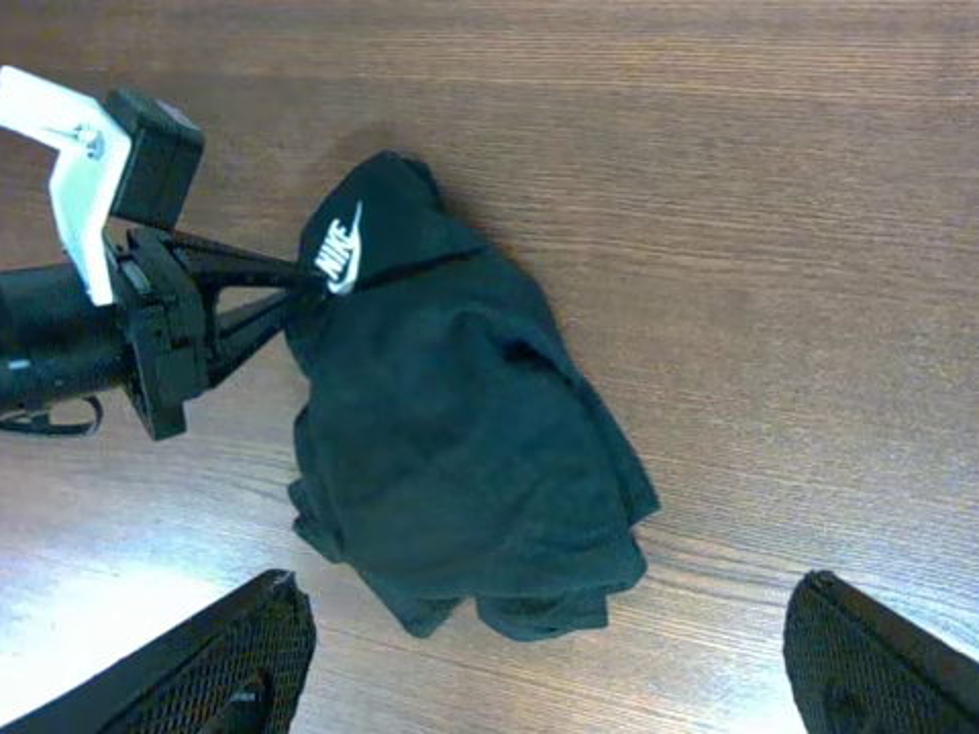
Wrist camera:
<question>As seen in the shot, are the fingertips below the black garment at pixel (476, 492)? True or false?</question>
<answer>true</answer>
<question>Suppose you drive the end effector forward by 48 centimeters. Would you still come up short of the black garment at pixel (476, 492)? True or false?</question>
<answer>false</answer>
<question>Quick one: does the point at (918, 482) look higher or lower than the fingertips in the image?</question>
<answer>higher</answer>
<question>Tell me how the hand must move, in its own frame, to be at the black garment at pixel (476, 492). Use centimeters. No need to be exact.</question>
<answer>4 centimeters left, then 12 centimeters down, then 20 centimeters forward</answer>
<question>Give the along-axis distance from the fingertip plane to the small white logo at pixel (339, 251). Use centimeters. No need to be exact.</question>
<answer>about 27 centimeters</answer>
